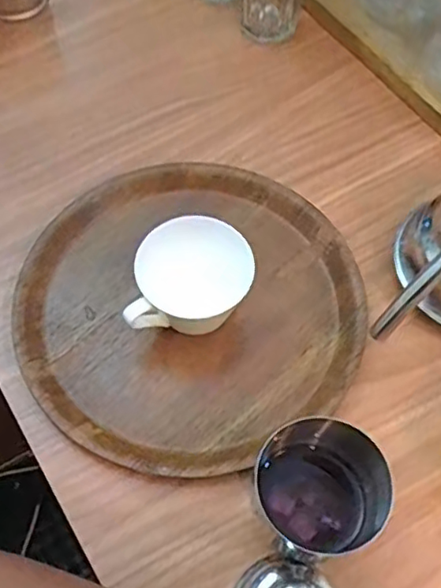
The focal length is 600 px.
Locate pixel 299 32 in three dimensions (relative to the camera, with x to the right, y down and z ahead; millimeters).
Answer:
(86, -286, 682)

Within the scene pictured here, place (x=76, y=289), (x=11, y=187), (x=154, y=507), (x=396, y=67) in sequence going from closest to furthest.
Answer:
1. (x=154, y=507)
2. (x=76, y=289)
3. (x=11, y=187)
4. (x=396, y=67)

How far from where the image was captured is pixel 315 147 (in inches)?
24.45

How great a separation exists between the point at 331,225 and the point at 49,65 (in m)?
0.344

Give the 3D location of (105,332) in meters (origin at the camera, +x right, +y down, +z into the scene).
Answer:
(-0.097, 0.033, 0.503)

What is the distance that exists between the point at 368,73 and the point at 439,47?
0.238 feet

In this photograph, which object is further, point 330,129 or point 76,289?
point 330,129

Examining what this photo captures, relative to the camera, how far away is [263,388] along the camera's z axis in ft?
1.592

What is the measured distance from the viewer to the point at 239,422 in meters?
0.473

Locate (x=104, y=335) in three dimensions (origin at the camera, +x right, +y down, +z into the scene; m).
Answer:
(-0.097, 0.035, 0.501)

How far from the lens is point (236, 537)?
43.2 cm

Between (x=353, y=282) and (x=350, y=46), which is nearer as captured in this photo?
(x=353, y=282)

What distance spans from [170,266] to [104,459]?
0.158m

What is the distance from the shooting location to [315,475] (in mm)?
428

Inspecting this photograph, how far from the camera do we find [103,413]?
0.473 m

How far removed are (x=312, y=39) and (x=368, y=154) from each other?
15.8 cm

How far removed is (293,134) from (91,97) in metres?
0.210

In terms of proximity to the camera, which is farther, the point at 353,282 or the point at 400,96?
the point at 400,96

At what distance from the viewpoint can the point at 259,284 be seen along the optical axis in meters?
0.529

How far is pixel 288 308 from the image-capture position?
20.48 inches

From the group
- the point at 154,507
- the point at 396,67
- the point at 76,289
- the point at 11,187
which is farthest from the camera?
the point at 396,67

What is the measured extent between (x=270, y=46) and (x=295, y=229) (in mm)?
251

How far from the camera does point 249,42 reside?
0.687 metres
